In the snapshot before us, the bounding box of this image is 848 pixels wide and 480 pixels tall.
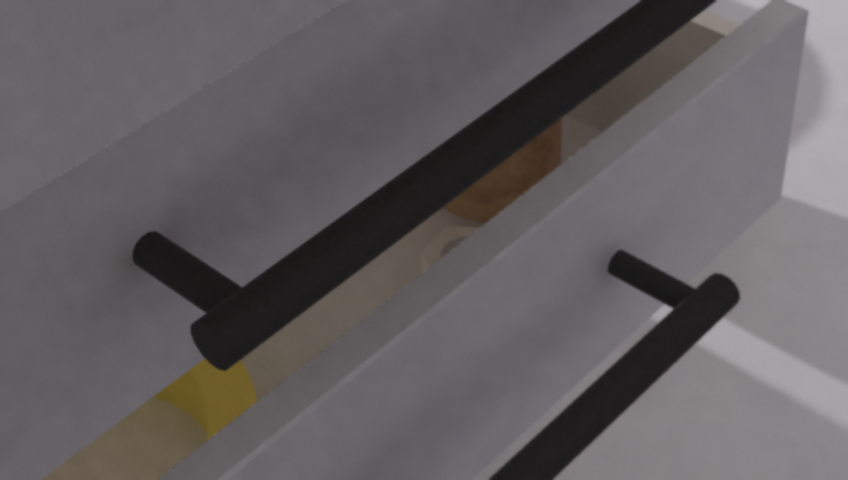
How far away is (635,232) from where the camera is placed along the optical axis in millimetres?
432

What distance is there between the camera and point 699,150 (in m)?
0.440

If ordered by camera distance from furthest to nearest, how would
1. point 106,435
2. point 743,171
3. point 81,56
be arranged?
point 743,171 → point 106,435 → point 81,56

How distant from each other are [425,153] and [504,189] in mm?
134

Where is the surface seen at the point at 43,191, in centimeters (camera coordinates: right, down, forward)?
(-6.9, -0.9, 27.1)

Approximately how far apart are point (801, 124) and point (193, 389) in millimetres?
395

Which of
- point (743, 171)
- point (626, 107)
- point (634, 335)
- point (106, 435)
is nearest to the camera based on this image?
point (106, 435)

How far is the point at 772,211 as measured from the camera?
675 millimetres

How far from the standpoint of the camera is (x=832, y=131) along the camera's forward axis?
71.6cm

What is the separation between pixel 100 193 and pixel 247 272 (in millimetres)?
52

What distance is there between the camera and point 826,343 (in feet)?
2.009

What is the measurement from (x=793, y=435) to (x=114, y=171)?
368 mm

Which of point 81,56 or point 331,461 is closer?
point 81,56

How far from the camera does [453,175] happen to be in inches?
12.06

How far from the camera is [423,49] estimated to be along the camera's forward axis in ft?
1.112

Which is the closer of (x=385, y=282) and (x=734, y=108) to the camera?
(x=734, y=108)

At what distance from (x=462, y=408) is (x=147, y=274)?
0.405 ft

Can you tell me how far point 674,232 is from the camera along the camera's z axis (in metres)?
0.452

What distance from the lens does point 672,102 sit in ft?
1.388

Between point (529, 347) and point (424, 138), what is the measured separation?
8.4 centimetres

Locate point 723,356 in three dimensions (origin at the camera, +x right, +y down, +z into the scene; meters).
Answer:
(0.122, 0.047, 0.610)

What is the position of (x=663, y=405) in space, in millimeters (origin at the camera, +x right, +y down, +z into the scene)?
(95, 65, 591)

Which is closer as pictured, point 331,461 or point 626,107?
point 331,461
